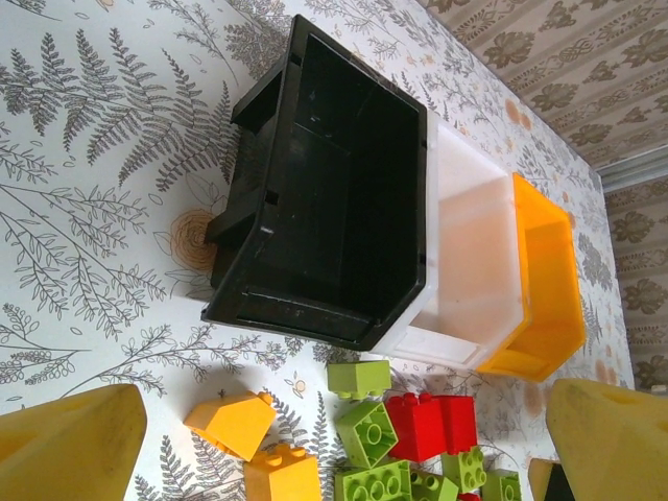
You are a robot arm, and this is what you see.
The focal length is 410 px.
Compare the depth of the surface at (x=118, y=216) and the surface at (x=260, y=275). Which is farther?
the surface at (x=260, y=275)
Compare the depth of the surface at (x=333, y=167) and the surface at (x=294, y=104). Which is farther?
the surface at (x=333, y=167)
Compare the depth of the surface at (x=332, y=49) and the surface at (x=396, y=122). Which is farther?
the surface at (x=396, y=122)
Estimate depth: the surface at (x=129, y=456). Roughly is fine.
9 cm
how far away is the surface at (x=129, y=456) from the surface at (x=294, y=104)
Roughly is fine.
19 cm
